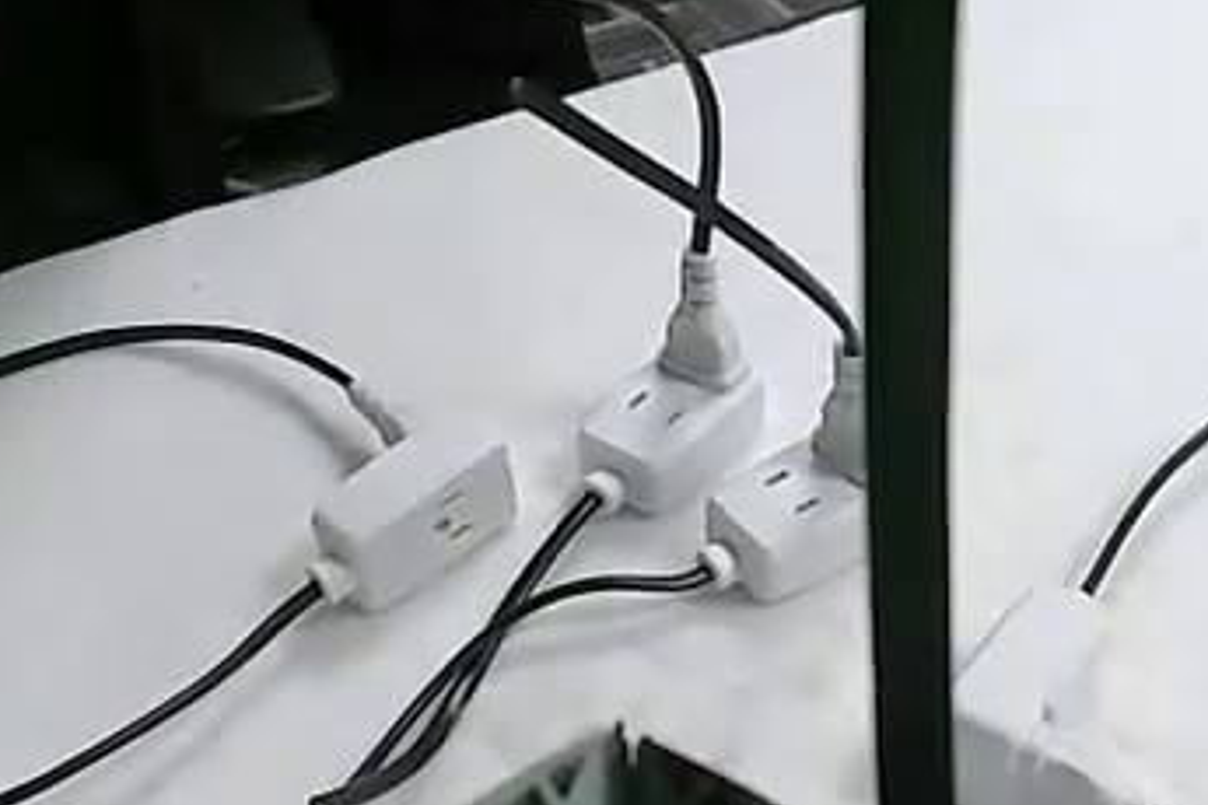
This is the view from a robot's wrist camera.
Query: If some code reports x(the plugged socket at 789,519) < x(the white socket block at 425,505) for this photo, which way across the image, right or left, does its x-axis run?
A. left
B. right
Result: A
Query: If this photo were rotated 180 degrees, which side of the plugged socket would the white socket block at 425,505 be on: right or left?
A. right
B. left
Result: A
